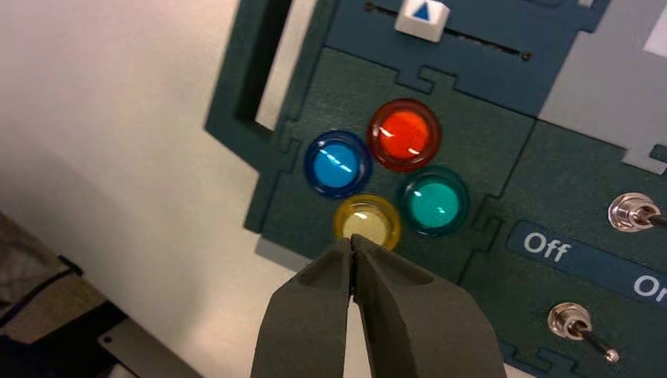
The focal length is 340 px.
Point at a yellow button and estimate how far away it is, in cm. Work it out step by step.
Pixel: (366, 221)
Opposite edges: (336, 212), (401, 227)
Span in pixels = sqrt((401 - 336)^2 + (227 - 212)^2) = 67 px
Physical span: about 3.2 cm
Distance = focal length * physical span / span in pixels = 340 * 3.2 / 67 = 16.2 cm
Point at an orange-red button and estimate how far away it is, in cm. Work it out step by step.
Pixel: (403, 134)
Opposite edges: (373, 115), (434, 155)
Span in pixels = sqrt((434 - 373)^2 + (155 - 115)^2) = 73 px
Physical span: about 3.3 cm
Distance = focal length * physical span / span in pixels = 340 * 3.3 / 73 = 15.4 cm
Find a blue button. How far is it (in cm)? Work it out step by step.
Pixel: (337, 163)
Opposite edges: (322, 133), (351, 194)
Span in pixels = sqrt((351 - 322)^2 + (194 - 133)^2) = 68 px
Physical span: about 3.2 cm
Distance = focal length * physical span / span in pixels = 340 * 3.2 / 68 = 16.0 cm
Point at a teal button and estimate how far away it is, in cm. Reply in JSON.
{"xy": [433, 201], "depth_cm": 14.7}
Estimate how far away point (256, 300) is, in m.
0.28
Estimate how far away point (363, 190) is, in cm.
16.2
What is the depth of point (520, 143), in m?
0.14
